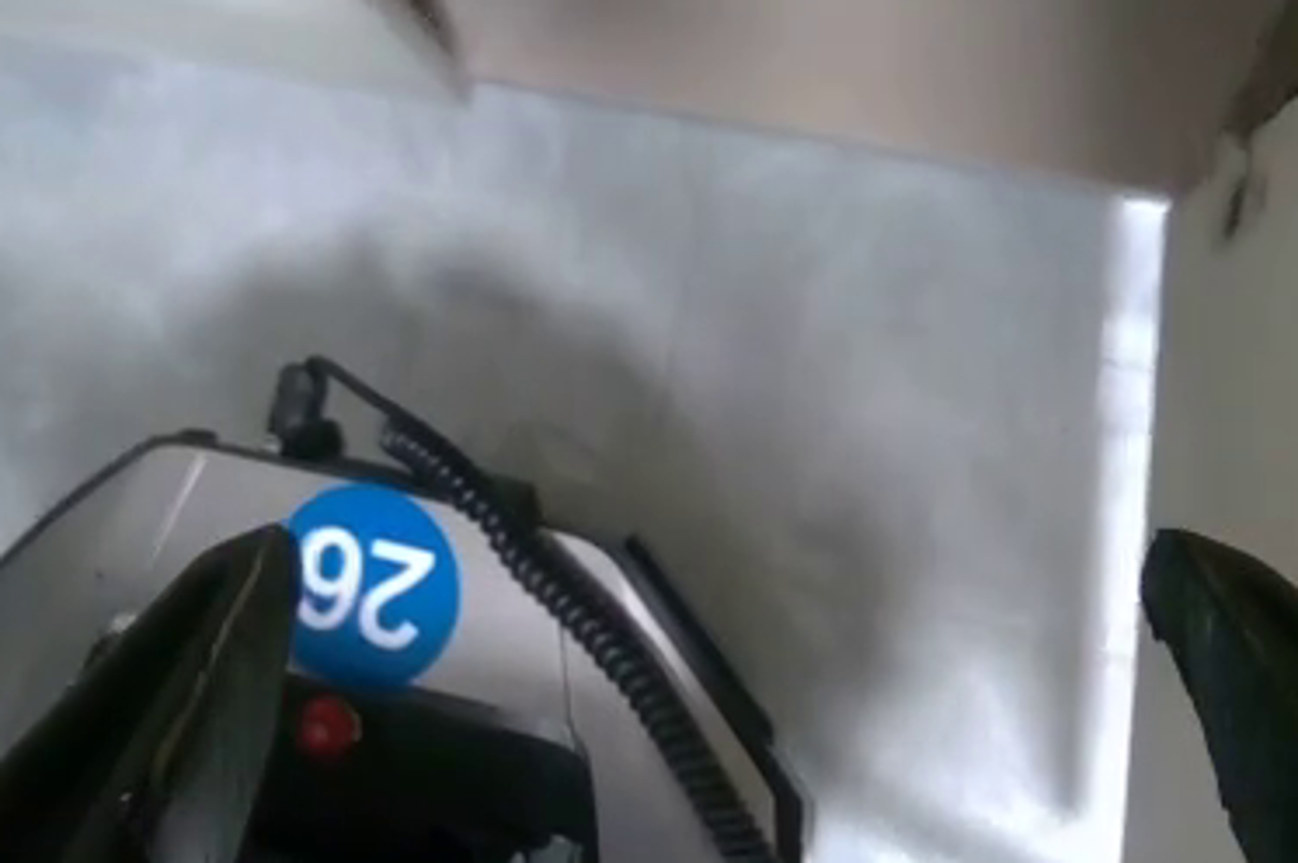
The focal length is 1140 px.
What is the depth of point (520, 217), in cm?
76.3
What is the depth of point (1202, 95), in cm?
52.2
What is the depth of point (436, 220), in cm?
77.1
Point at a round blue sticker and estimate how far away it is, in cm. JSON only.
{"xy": [377, 617], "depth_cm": 54.3}
